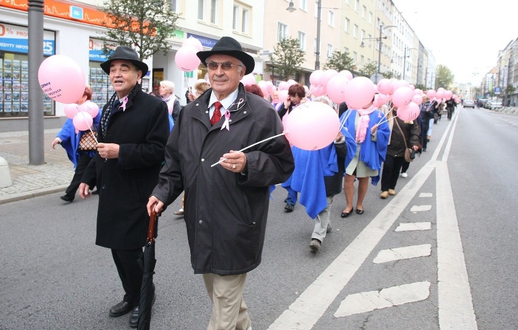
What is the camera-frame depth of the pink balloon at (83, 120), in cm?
529.7
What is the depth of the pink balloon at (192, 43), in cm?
707.0
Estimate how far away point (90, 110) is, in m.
6.027
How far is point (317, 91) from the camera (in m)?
7.766
